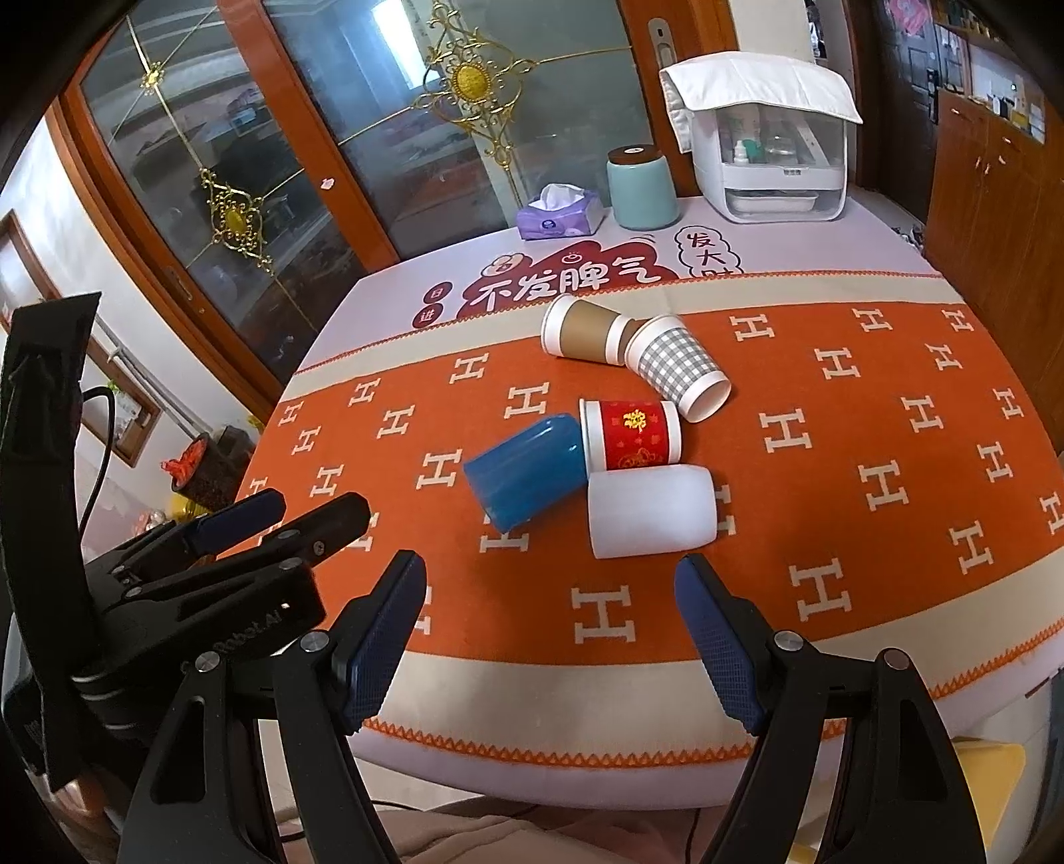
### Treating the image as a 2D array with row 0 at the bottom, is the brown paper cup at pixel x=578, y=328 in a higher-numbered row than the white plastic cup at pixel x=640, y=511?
yes

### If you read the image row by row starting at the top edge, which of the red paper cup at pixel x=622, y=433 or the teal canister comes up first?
the teal canister

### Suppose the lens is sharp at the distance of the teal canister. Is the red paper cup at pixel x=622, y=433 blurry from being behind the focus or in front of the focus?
in front of the focus

